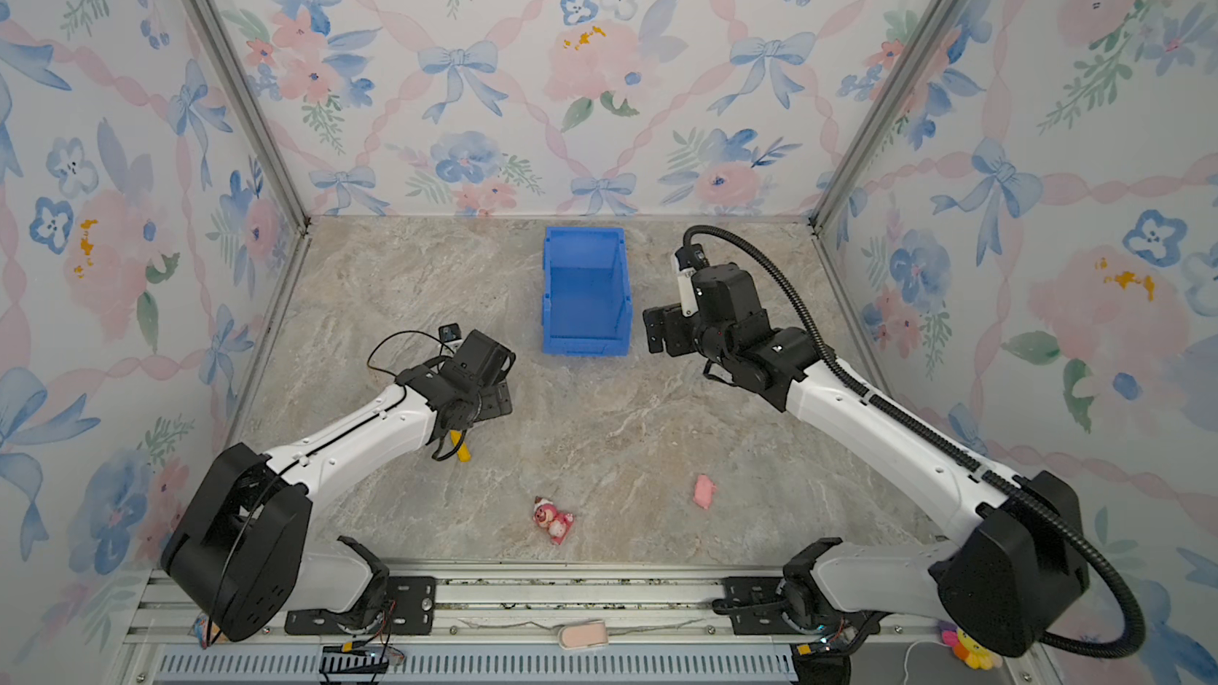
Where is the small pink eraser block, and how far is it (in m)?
(704, 490), 0.837 m
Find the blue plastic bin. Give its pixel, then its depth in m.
(576, 261), 1.112 m
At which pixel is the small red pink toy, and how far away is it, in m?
(558, 523), 0.795 m
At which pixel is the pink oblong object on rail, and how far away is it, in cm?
(583, 635), 71.3 cm
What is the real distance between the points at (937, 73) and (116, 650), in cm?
150.2
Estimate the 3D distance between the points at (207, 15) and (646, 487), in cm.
103.0
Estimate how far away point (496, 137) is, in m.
1.099
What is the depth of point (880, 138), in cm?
104.7
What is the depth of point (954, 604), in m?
0.450
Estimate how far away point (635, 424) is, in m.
0.926
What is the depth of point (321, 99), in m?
1.030
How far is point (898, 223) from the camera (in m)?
1.013
